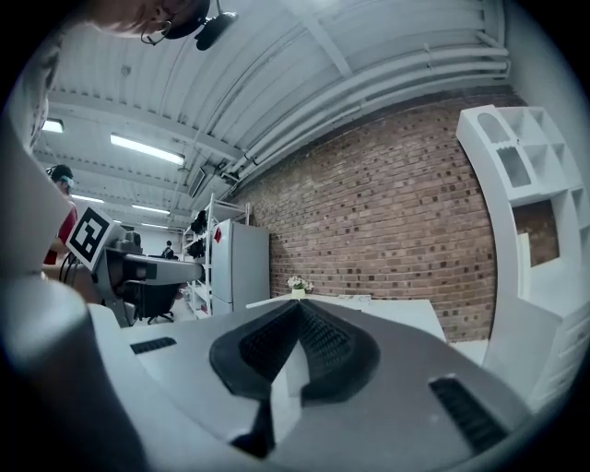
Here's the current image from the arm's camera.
<question>Which one is deeper in the image, the point at <326, 261> or the point at <192, 245>?</question>
<answer>The more distant is the point at <192, 245>.</answer>
<question>Tell me the distance between the camera and the point at <406, 164>.</question>
<answer>The camera is 0.90 m from the point at <406, 164>.</answer>
<question>Along the viewing direction, how far away is the point at <174, 280>?</question>
<answer>I'd say 0.12 m.</answer>
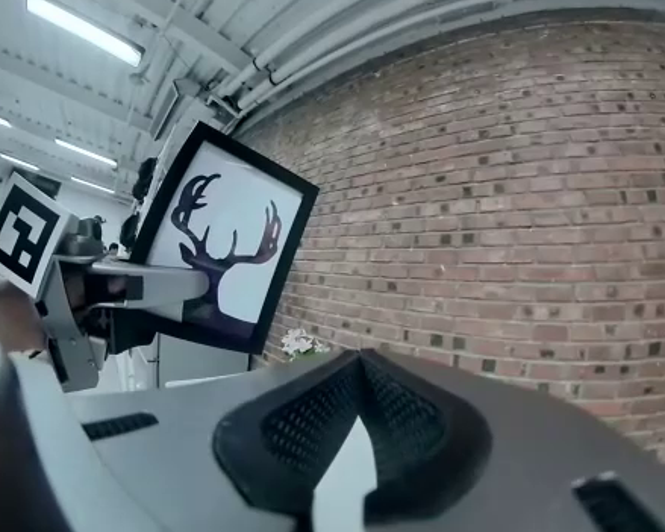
<question>Which one is deeper in the image, the point at <327, 28> or the point at <241, 235>?</question>
<answer>The more distant is the point at <327, 28>.</answer>
<question>Tell me the distance between the camera and the point at <235, 346>.</question>
<answer>The camera is 0.23 m from the point at <235, 346>.</answer>
<question>Along the viewing direction, how far away is the point at <414, 176>?</question>
<answer>I'd say 0.84 m.</answer>
